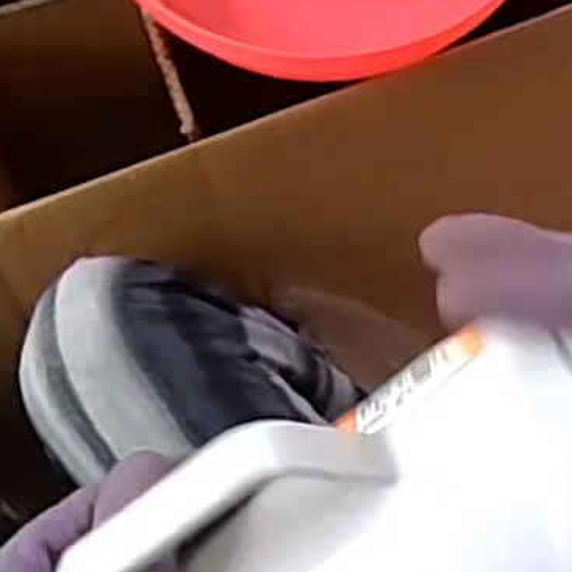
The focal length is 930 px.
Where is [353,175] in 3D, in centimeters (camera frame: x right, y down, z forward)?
(3.8, -6.1, 51.3)

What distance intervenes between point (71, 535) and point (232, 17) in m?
0.297

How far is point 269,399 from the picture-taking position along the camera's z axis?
1.341 ft

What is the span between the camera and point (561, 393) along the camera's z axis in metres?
0.240

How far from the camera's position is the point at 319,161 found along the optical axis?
499 millimetres

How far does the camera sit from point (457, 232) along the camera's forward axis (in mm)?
291

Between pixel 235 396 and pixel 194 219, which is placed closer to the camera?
pixel 235 396

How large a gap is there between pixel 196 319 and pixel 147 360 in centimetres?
3.1

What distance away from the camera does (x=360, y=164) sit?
0.512 meters

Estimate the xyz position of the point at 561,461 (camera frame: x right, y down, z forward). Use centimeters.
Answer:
(7.1, 4.5, 23.7)

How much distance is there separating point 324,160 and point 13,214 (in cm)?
16.0

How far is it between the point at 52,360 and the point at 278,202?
160 mm

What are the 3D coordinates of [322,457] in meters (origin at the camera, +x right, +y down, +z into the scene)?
(0.010, 0.047, 0.261)

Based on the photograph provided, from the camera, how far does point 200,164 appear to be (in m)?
0.468

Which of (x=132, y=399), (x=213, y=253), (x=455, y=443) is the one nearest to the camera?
(x=455, y=443)

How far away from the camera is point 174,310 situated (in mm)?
403

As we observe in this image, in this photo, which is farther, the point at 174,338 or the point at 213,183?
the point at 213,183

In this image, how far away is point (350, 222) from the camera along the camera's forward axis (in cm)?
53.1

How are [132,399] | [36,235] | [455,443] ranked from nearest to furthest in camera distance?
[455,443]
[132,399]
[36,235]

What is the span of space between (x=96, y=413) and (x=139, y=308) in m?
0.045

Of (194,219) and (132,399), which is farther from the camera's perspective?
(194,219)

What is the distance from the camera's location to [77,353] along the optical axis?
39.3 centimetres

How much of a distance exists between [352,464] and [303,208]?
0.889ft
